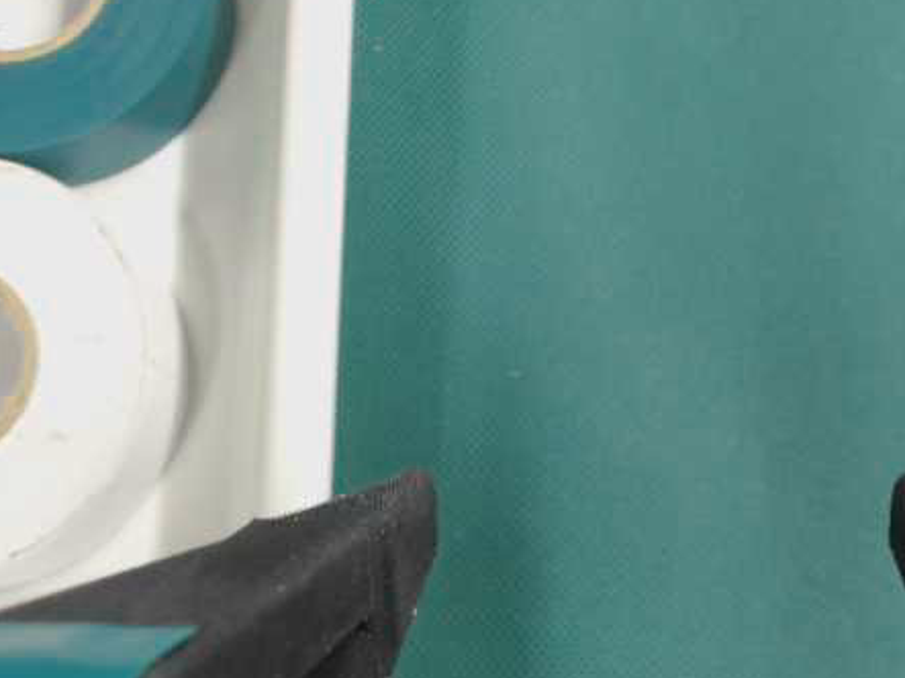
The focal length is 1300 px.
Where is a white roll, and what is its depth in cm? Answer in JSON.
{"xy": [84, 344], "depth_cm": 22.4}
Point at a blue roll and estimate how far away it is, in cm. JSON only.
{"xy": [88, 103], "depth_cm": 23.2}
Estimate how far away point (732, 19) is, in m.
0.257
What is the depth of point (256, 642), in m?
0.110
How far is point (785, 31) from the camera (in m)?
0.256
